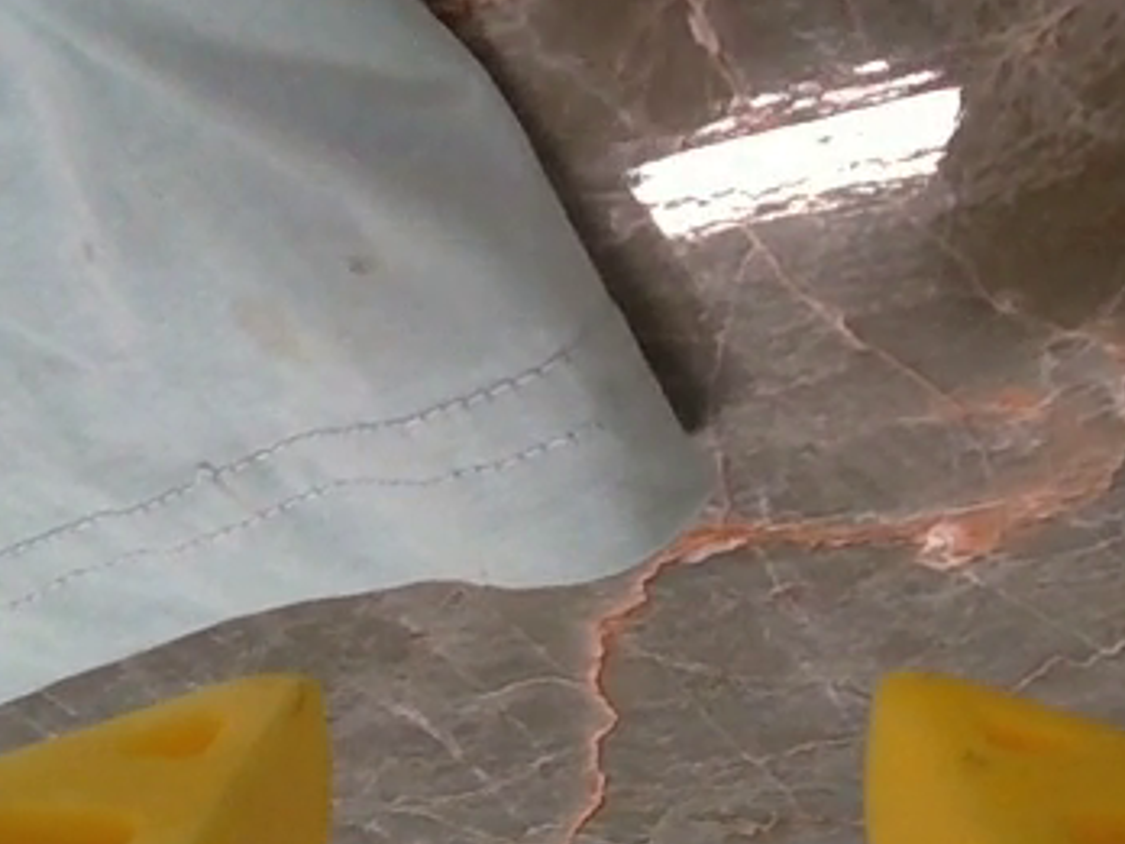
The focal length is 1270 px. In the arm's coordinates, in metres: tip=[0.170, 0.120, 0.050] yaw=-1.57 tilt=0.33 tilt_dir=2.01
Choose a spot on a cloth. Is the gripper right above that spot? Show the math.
Cloth: at (66, 279)
Where the gripper would land: (715, 397)
Offset right in the picture ≈ -0.068 m
Offset up in the picture ≈ 0.006 m
Picture right, in the arm's axes = (cos(yaw), sin(yaw)) = (cos(-1.57), sin(-1.57)) = (0.001, -1.000)
Picture up, in the arm's axes = (-sin(yaw), cos(yaw)) = (1.000, 0.001)
Move = offset right · picture right + offset up · picture up = -0.068 · (0.001, -1.000) + 0.006 · (1.000, 0.001) = (0.006, 0.068) m
New position = tip + move = (0.170, 0.120) + (0.006, 0.068) = (0.176, 0.188) m
Distance to move = √(0.006² + 0.068²) = 0.068 m
Lined up (within 0.02 m)? 0.068 ≥ 0.02, so no
